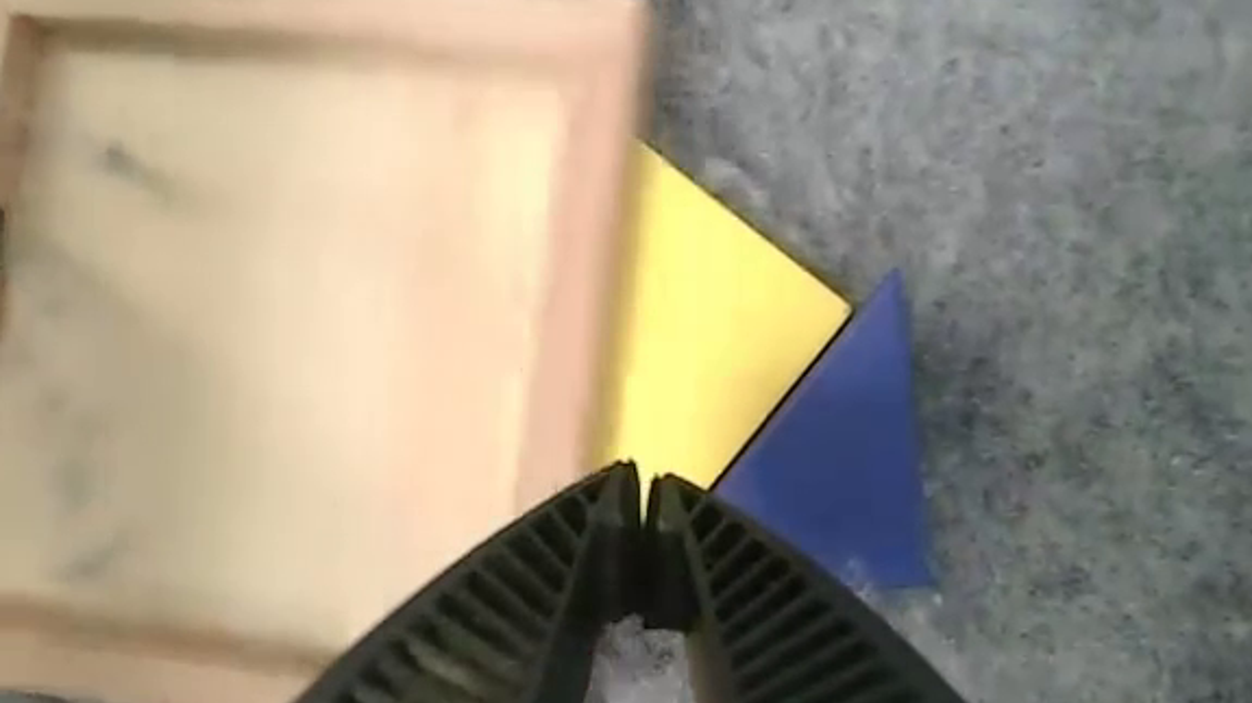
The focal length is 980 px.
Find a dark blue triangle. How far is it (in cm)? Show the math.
Pixel: (850, 451)
Edges: (750, 443), (917, 429)
Size in pixels = sqrt((917 - 750)^2 + (443 - 429)^2) = 168 px
True size ≈ 2.5 cm
Distance = focal length * true size / size in pixels = 980 * 2.5 / 168 = 14.6 cm
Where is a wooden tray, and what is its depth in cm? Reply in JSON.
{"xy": [584, 255], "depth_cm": 16.2}
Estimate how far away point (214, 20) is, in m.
0.169
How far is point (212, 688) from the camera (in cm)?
15.8
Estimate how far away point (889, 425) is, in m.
0.149
